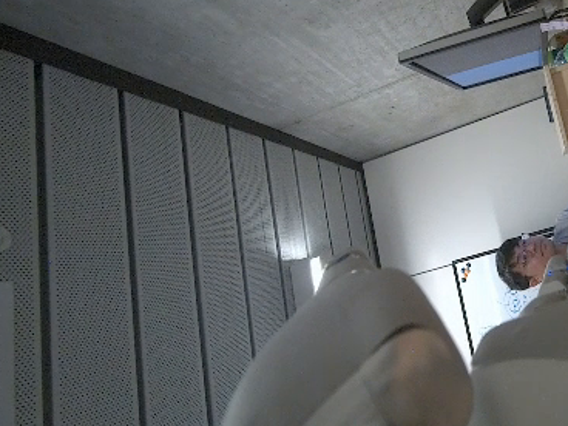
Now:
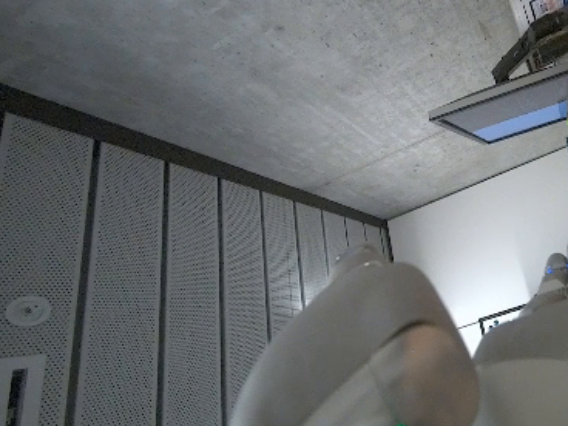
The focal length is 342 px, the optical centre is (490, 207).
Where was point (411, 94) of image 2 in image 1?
[384, 31]
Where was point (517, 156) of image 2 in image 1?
[495, 103]
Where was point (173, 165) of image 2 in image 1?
[128, 95]
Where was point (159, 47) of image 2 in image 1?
out of view
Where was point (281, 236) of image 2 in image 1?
[251, 175]
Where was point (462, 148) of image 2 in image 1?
[438, 92]
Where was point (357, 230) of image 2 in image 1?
[331, 172]
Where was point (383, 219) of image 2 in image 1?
[358, 162]
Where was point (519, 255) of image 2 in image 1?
[495, 203]
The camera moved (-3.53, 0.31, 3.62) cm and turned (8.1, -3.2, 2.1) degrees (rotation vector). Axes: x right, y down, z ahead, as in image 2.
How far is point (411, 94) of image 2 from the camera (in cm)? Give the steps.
In image 1: (384, 31)
Lens distortion: small, but non-square pixels can throw off triangulation
Depth ≈ 150.4 cm
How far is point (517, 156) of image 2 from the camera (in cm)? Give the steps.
In image 1: (495, 103)
Lens distortion: small, but non-square pixels can throw off triangulation
Depth ≈ 230.4 cm
